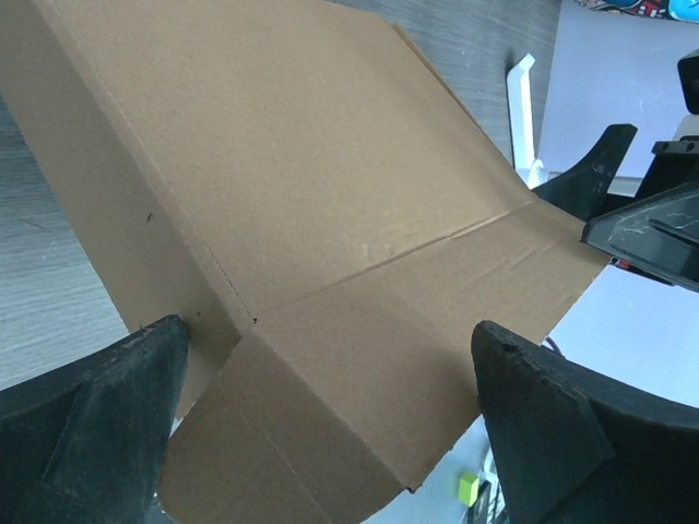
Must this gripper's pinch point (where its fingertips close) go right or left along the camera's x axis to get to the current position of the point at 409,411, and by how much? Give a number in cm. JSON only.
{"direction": "right", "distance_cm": 2.3}

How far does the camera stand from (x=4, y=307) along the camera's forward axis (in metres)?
0.238

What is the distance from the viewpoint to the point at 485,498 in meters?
0.900

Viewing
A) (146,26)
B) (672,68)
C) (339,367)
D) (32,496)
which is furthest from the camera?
(672,68)

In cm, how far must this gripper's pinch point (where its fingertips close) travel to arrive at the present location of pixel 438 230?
8.3

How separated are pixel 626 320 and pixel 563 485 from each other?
0.818 metres

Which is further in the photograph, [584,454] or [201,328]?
[201,328]

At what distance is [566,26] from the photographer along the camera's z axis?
73.9 centimetres

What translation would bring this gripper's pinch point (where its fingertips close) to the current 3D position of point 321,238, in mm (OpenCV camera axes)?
(-3, -27, 15)

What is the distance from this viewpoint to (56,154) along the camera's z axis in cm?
17.7

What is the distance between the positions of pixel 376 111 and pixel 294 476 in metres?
0.187

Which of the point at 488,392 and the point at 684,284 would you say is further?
the point at 684,284

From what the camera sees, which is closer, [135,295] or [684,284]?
[135,295]

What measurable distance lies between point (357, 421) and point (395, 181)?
0.125 meters

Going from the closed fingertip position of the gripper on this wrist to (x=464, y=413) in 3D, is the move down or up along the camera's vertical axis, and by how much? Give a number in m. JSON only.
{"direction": "down", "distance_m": 0.026}

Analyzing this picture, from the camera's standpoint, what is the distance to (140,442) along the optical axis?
10.8 centimetres

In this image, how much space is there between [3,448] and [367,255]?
0.406 feet

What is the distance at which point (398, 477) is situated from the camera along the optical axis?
0.113 meters

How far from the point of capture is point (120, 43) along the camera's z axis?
16.4 centimetres

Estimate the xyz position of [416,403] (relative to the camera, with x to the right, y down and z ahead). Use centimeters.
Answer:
(1.9, 4.0, 13.3)

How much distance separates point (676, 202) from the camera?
0.254 meters

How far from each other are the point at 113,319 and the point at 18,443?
9.42 inches

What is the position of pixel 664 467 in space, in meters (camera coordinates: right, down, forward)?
(0.041, 0.027, 0.061)

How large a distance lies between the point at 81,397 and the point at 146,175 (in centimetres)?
7.9

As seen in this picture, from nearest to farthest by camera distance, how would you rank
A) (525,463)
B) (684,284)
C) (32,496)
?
(32,496) → (525,463) → (684,284)

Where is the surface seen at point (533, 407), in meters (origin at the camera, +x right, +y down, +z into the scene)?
(0.039, 0.031, 0.101)

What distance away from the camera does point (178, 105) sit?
0.536 feet
